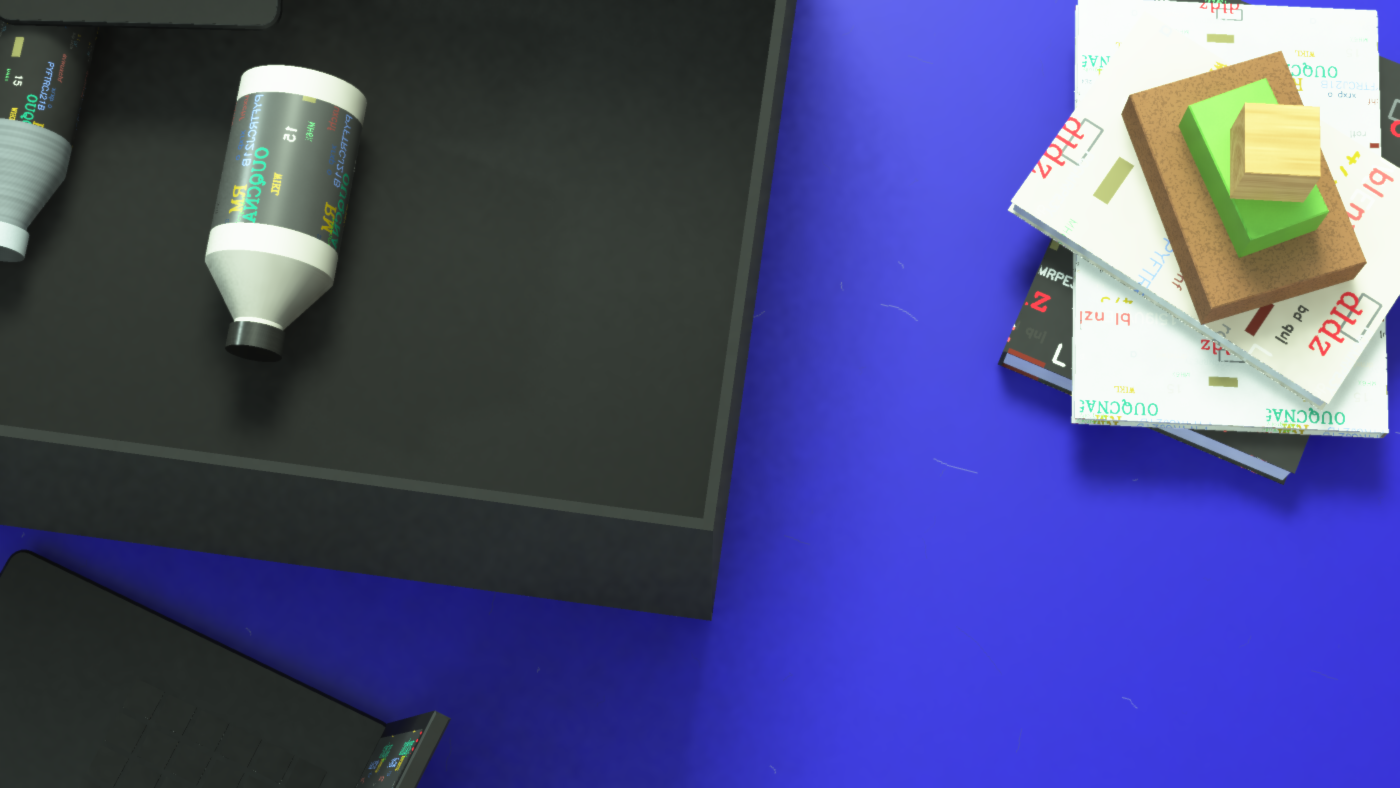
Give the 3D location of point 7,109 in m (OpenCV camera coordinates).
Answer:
(-0.369, -0.152, 1.309)

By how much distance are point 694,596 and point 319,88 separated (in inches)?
13.25

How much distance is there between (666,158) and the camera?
135.8cm

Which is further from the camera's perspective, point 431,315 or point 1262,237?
point 431,315

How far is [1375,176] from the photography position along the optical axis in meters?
1.302

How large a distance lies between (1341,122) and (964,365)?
0.794ft

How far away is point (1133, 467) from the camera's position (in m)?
1.313

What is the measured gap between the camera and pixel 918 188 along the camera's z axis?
1.356m

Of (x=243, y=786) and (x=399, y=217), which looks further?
(x=399, y=217)

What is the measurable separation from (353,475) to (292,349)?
25.8 centimetres

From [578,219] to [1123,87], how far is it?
303 millimetres

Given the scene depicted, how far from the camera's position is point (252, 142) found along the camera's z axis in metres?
1.291

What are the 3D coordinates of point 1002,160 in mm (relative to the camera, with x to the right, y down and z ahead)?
(168, -129, 1360)

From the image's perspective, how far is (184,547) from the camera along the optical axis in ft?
4.251

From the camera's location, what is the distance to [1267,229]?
4.046 feet

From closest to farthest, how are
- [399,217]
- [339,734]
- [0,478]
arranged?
[0,478], [339,734], [399,217]

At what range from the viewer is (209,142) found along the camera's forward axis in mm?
1361
